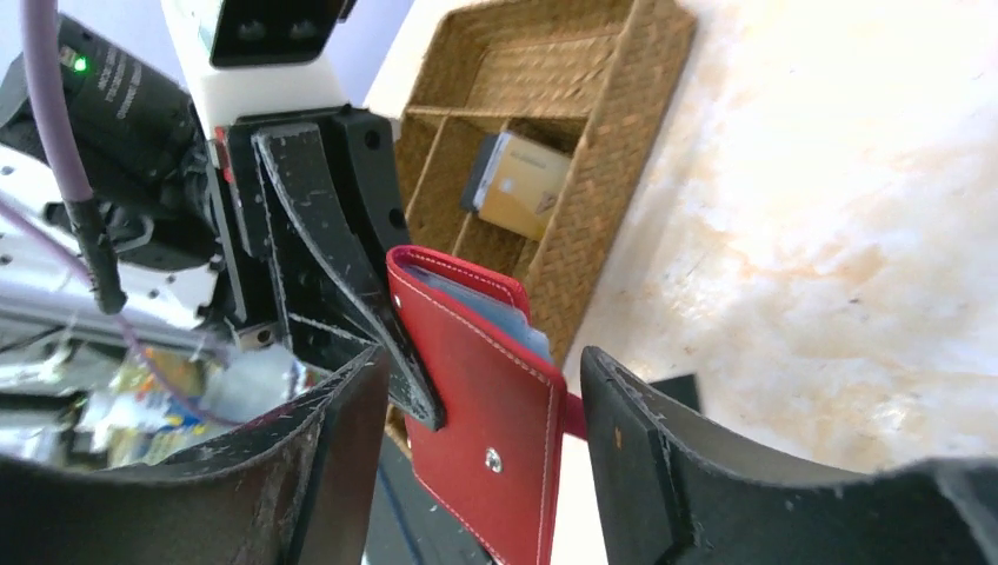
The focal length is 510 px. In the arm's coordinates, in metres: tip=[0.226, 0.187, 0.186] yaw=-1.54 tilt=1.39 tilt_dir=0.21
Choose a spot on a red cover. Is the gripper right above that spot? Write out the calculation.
Red cover: pixel (500, 387)
Where the gripper would land: (485, 356)
Offset right in the picture ~ -0.001 m
Offset up in the picture ~ -0.007 m
Picture right, in the arm's axes = (cos(yaw), sin(yaw)) = (cos(-1.54), sin(-1.54)) = (0.031, -1.000)
Picture up, in the arm's axes = (-sin(yaw), cos(yaw)) = (1.000, 0.031)
Move = offset right * picture right + offset up * picture up = -0.001 * (0.031, -1.000) + (-0.007) * (1.000, 0.031) = (-0.007, 0.001) m
Goal = tip + move = (0.226, 0.187) + (-0.007, 0.001) = (0.219, 0.188) m
Length of the move = sqrt((-0.007)**2 + 0.001**2) = 0.007 m
Lined up (within 0.02 m)? 0.007 < 0.02, so yes
